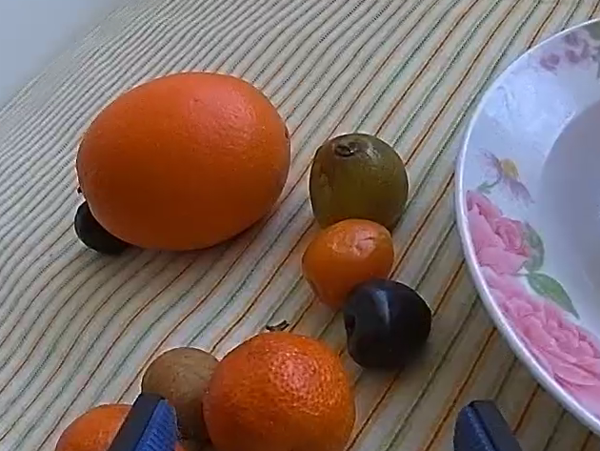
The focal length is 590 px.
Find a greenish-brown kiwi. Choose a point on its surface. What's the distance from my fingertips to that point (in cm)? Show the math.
Where the fingertips would meet: at (313, 425), depth ≈ 12.9 cm
Greenish-brown kiwi: at (359, 180), depth ≈ 18.1 cm
Forward = object depth - fingertip depth = 18.1 - 12.9 = 5.2 cm
Right of the fingertips ≈ 1.5 cm
Down from the fingertips ≈ -6.2 cm
Straight-line distance = √(forward² + right² + down²) = √(5.2² + 1.5² + (-6.2)²) = 8.2 cm
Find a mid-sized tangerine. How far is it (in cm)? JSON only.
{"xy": [280, 404], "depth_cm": 13.1}
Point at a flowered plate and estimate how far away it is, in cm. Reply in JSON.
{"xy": [507, 240], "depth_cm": 14.6}
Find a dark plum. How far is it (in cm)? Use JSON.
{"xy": [385, 323], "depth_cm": 15.5}
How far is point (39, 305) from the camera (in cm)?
22.5
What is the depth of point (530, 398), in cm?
14.6
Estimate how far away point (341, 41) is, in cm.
27.7
